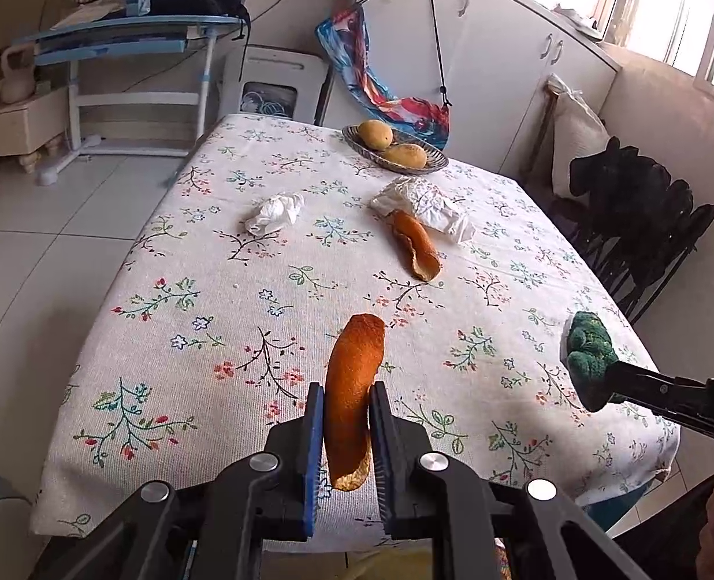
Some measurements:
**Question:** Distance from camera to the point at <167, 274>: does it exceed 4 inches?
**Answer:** Yes.

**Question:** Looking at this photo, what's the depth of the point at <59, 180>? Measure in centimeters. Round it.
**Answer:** It's about 95 centimeters away.

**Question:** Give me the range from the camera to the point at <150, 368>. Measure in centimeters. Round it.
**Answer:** Somewhere near 15 centimeters.

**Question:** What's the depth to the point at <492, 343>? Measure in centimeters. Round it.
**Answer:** The point at <492, 343> sits about 25 centimeters away.

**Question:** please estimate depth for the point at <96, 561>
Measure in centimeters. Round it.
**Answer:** Around 4 centimeters.

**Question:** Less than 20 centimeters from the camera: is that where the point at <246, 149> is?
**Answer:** No.

